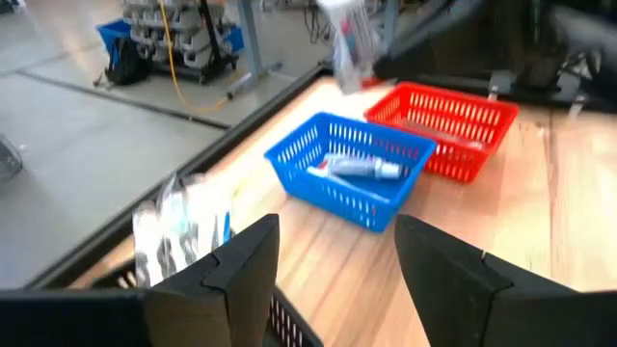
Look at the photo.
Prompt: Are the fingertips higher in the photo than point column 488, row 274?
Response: yes

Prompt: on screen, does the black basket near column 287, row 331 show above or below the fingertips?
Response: below

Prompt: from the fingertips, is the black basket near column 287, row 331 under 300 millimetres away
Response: yes

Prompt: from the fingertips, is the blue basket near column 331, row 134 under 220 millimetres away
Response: no

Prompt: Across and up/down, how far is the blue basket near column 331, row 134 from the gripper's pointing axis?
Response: right 14 millimetres, down 31 millimetres

